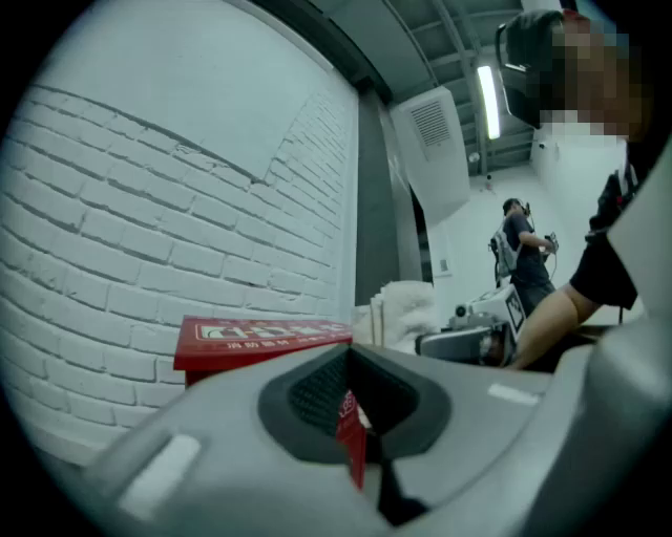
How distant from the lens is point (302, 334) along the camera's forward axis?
26.6 cm

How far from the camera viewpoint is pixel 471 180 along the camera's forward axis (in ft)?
7.81

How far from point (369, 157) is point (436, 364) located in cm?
105.9

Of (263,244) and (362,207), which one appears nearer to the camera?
(263,244)

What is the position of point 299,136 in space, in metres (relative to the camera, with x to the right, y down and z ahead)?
(-0.183, -0.577, 0.578)

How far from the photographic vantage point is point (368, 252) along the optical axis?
67.2 cm

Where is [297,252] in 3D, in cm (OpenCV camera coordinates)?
(-14.3, -4.6, 51.5)

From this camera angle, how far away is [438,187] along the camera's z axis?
227.7 centimetres

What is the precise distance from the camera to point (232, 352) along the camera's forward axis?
0.14 m

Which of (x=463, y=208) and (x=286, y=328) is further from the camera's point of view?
(x=463, y=208)

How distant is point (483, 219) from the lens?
219.7 cm

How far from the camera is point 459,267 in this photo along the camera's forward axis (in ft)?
7.71

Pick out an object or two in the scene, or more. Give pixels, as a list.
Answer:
- white brick wall (159,210)

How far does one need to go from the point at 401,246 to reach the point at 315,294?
388mm

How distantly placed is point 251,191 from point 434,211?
330.1cm

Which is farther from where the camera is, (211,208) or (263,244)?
(263,244)

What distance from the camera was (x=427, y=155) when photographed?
5.914 feet

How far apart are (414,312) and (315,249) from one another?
47.1cm
